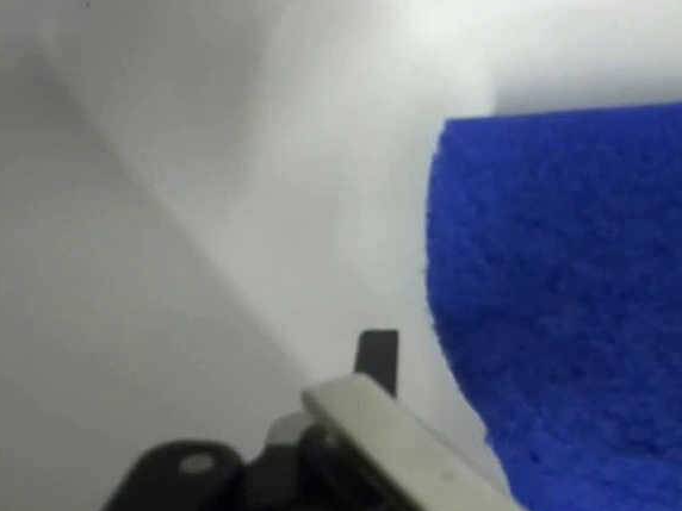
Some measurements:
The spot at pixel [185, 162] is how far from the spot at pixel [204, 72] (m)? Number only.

0.024

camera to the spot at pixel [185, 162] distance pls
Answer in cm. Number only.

21.4

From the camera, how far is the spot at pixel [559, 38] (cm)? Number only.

16.2

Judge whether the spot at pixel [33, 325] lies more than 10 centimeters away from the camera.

yes

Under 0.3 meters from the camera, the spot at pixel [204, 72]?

yes

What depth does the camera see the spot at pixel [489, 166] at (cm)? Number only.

16.3

